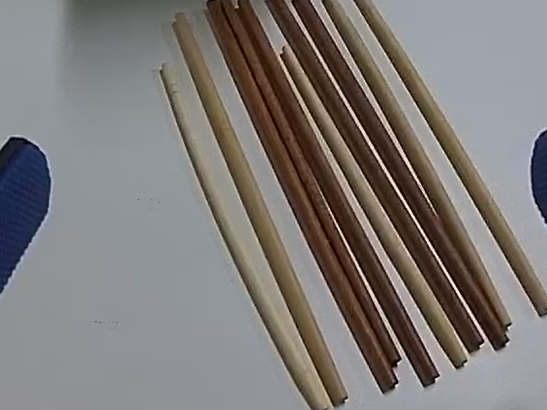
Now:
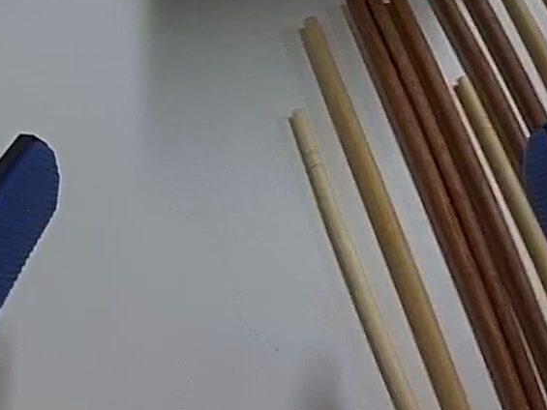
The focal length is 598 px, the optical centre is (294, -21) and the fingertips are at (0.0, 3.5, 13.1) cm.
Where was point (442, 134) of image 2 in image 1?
[272, 87]
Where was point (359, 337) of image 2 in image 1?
[214, 228]
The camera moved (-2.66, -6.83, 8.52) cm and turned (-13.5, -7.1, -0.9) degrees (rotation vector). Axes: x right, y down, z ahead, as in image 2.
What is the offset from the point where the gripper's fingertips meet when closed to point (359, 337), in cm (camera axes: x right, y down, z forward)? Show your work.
Match in image 1: (214, 228)
Lens distortion: too large to triangulate
Depth ≈ 13.9 cm
Right of the camera ≈ 1.8 cm
Down from the camera ≈ 9.7 cm
From the fingertips = (right, down, depth) − fingertips = (1.8, 9.7, 13.9) − (0.0, 3.5, 13.1) = (1.8, 6.2, 0.8) cm
Between the fingers? no
